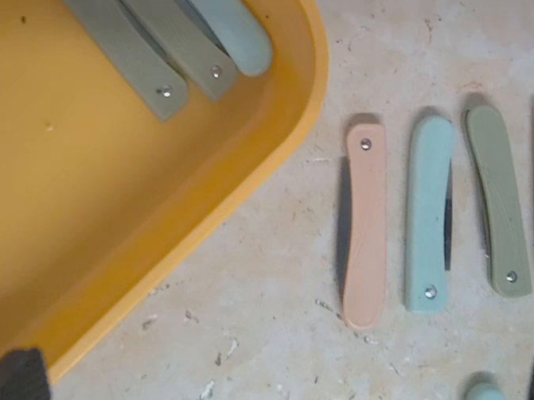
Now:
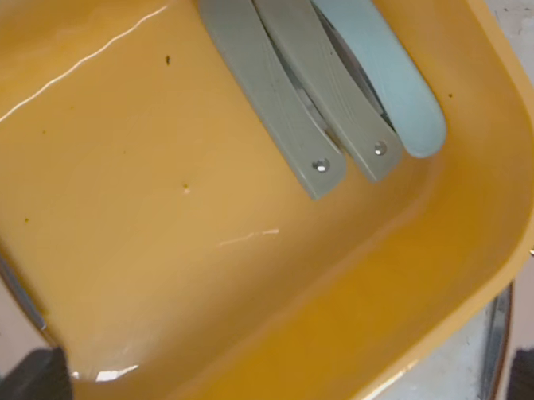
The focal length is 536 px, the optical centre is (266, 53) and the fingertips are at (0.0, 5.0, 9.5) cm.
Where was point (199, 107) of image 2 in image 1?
[54, 57]
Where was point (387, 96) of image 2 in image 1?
[218, 28]
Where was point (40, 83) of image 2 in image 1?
out of view
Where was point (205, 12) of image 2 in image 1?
out of view
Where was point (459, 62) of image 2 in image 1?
out of view
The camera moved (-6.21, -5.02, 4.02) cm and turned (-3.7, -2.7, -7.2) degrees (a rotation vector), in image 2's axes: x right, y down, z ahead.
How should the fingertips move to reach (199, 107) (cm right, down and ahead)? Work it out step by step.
Same point in image 1: (54, 57)
Lens distortion: small
With the camera's turn undone = (54, 57) rotated by (3.7, 2.7, 7.2) degrees = (85, -2)
Disparity in x = 85 - 199 = -114 px
Pixels from centre = 85 - 266 = -181 px
Depth = (focal length · move right - pixels from centre · move ahead) / disparity = (536 · (-6.21) - (-181) · 4.02) / (-114) = (-3328.56 - (-727.62)) / (-114) = -2600.94 / (-114) = 22.8 cm
Right of the camera = (x - centre x) · depth / focal length = (199 - 266) · 22.8 / 536 = -2.9 cm
Down from the camera = (y - centre y) · depth / focal length = (107 - 53) · 22.8 / 536 = 2.3 cm
From the fingertips = (right, down, depth) - fingertips = (-2.9, 2.3, 22.8) - (0.0, 5.0, 9.5) = (-2.9, -2.7, 13.3) cm
Is that point where the fingertips would close? no
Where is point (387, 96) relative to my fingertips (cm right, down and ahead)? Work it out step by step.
Same point in image 1: (218, 28)
Lens distortion: small
With the camera's turn undone = (218, 28) rotated by (3.7, 2.7, 7.2) degrees = (249, -11)
Disparity in x = 249 - 387 = -138 px
Pixels from centre = 249 - 266 = -17 px
Depth = (focal length · move right - pixels from centre · move ahead) / disparity = (536 · (-6.21) - (-17) · 4.02) / (-138) = (-3328.56 - (-68.34)) / (-138) = -3260.22 / (-138) = 23.6 cm
Right of the camera = (x - centre x) · depth / focal length = (387 - 266) · 23.6 / 536 = 5.3 cm
Down from the camera = (y - centre y) · depth / focal length = (96 - 53) · 23.6 / 536 = 1.9 cm
From the fingertips = (right, down, depth) - fingertips = (5.3, 1.9, 23.6) - (0.0, 5.0, 9.5) = (5.3, -3.1, 14.1) cm
Is that point where the fingertips would close? no
